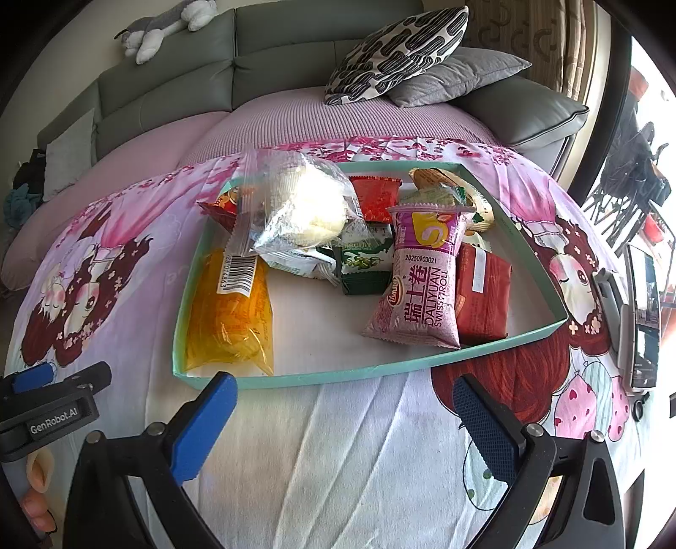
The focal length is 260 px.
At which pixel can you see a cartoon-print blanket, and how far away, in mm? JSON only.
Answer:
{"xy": [347, 444], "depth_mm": 142}

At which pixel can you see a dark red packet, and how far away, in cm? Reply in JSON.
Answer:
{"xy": [484, 296], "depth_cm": 15.8}

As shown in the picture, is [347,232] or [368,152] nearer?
[347,232]

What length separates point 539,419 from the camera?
13.7cm

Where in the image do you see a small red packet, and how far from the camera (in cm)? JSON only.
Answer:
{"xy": [376, 197], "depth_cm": 24.2}

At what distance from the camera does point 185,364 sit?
14.7 cm

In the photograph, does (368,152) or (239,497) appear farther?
(368,152)

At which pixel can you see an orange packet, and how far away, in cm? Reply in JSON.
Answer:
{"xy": [230, 313], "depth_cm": 14.9}

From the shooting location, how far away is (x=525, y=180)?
1.024 ft

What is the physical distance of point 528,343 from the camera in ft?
0.561

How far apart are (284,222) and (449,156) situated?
343mm

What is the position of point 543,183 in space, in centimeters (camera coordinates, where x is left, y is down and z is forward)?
(-34.5, -19.7, 31.5)

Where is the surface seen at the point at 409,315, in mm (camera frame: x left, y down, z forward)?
(-40, 11, 152)

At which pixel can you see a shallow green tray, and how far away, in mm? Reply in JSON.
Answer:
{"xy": [368, 374], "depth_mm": 150}

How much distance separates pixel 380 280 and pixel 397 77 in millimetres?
532

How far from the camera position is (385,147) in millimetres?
358

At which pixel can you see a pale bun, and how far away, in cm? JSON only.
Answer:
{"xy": [296, 207], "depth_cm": 14.1}

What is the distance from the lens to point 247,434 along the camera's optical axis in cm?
14.5

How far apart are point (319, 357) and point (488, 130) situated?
0.623 meters

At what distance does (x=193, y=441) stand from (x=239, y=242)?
115 mm

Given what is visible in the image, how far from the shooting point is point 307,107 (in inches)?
18.49

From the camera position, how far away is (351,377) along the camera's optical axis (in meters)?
0.153

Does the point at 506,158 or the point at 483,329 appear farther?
the point at 506,158
